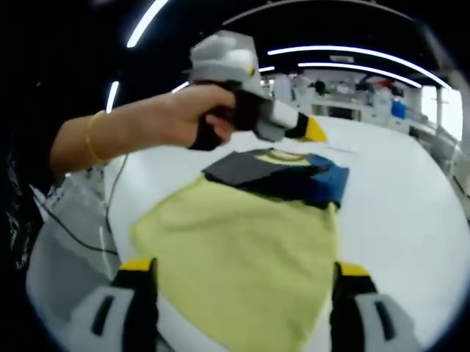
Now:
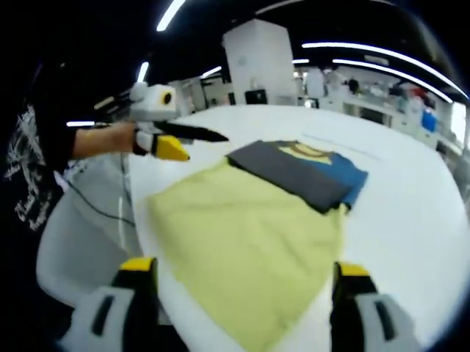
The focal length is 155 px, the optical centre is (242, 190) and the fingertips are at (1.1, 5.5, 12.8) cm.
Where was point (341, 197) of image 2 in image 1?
[327, 196]
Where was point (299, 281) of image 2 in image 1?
[303, 288]
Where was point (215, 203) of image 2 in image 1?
[199, 221]
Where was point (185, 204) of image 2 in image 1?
[168, 224]
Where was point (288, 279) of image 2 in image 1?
[291, 288]
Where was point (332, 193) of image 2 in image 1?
[317, 193]
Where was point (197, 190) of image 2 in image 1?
[179, 208]
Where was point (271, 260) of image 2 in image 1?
[269, 271]
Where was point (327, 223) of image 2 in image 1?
[319, 224]
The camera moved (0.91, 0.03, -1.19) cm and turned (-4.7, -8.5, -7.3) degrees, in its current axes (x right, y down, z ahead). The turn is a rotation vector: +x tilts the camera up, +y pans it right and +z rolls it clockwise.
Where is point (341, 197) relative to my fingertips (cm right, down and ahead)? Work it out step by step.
In image 1: (327, 196)
Lens distortion: too large to triangulate
Estimated depth ≈ 22.3 cm
Right of the camera ≈ 16.7 cm
Down from the camera ≈ 1.1 cm
Offset = (right, down, depth) - fingertips = (16.7, 1.1, 22.3) - (1.1, 5.5, 12.8) = (15.6, -4.4, 9.5) cm
If I closed now, would that point be between the fingertips? no
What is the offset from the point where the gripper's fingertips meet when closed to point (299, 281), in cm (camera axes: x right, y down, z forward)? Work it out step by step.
In image 1: (303, 288)
Lens distortion: large, but it has little effect on this depth
Without the rotation = (303, 288) rotated by (4.7, 8.5, 7.3) degrees = (315, 285)
Parallax in x = 315 - 299 = 16 px
Pixels from centre = 315 - 242 = 73 px
Depth = (focal length · move right - pixels from centre · move ahead) / parallax = (155 · 0.91 - 73 · (-1.19)) / 16 = (141.05 - (-86.87)) / 16 = 227.92 / 16 = 14.2 cm
Right of the camera ≈ 6.4 cm
Down from the camera ≈ 10.2 cm
Offset = (right, down, depth) - fingertips = (6.4, 10.2, 14.2) - (1.1, 5.5, 12.8) = (5.3, 4.7, 1.4) cm
If I closed now, would that point be between the fingertips? no
